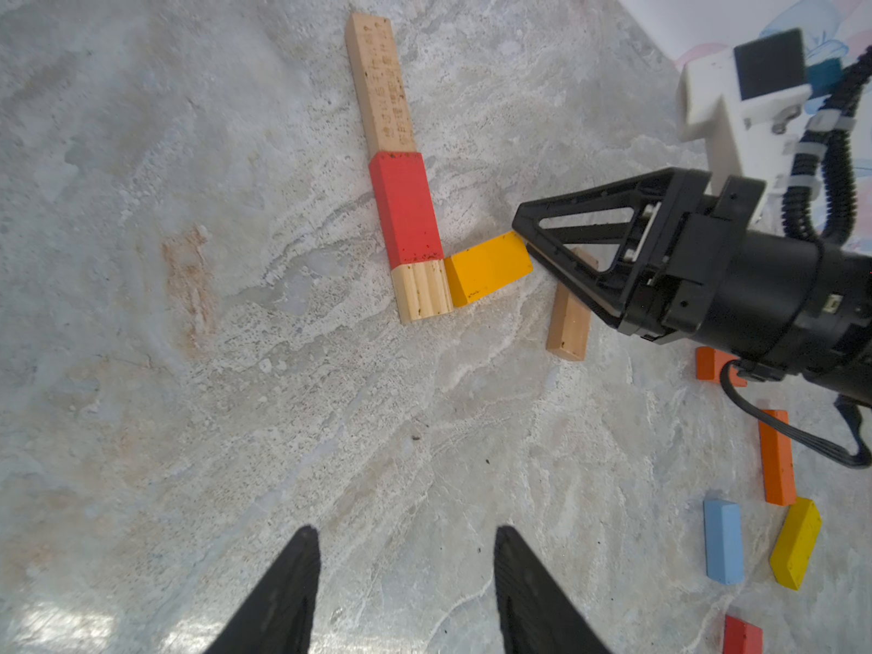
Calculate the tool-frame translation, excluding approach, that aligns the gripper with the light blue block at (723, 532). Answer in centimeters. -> Right 27 cm; down 20 cm
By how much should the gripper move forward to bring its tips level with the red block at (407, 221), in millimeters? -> 147 mm
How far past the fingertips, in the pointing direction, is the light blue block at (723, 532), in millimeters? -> 147 mm
